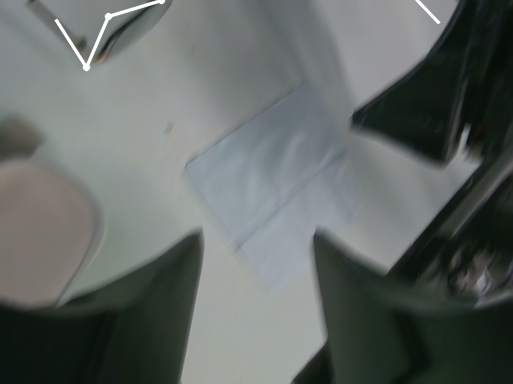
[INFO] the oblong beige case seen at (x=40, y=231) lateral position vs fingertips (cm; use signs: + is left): 12.9
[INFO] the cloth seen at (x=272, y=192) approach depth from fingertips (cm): 8.6
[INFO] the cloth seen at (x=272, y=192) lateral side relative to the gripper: right
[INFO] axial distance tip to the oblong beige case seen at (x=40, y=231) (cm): 2.0
